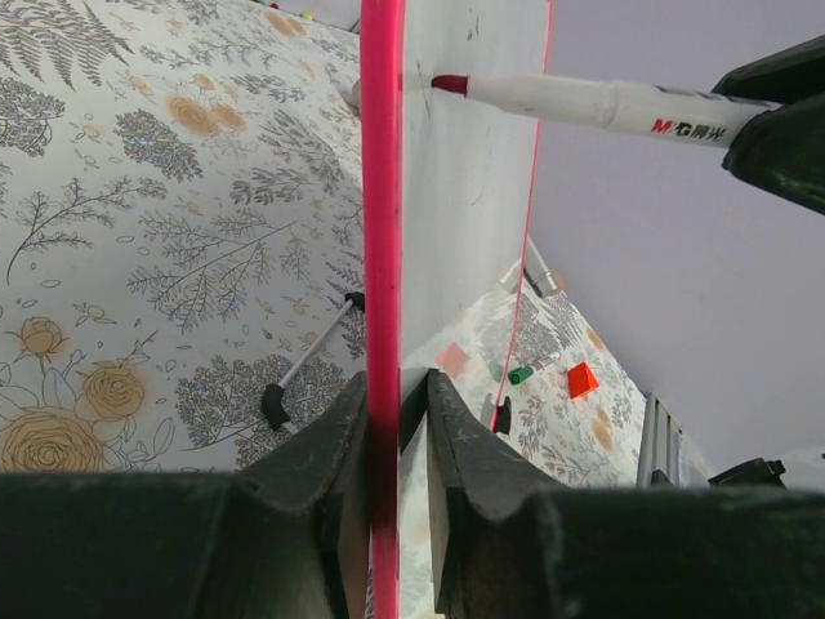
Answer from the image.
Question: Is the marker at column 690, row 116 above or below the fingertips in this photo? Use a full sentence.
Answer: The marker at column 690, row 116 appears above the fingertips in the photo.

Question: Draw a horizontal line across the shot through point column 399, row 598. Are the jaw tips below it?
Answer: No.

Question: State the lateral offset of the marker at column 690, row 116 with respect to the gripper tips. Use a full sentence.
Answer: Measured sideways from the fingers, the position of the marker at column 690, row 116 is 5.8 cm right.

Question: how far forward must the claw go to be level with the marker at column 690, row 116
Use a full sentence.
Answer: The approach-axis offset between the TCP and the marker at column 690, row 116 is 1.8 cm.

